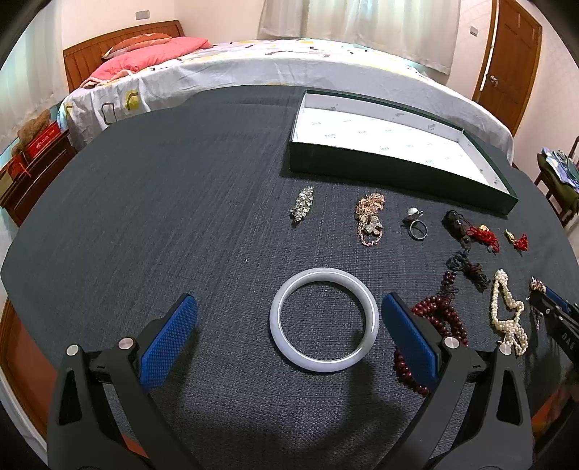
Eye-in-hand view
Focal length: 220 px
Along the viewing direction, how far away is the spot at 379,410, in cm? around 9.4 centimeters
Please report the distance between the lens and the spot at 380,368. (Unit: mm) around 112 millimeters
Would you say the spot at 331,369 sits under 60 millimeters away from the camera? no
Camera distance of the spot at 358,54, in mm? around 866 millimeters
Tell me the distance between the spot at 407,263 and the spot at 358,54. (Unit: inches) around 49.0 inches
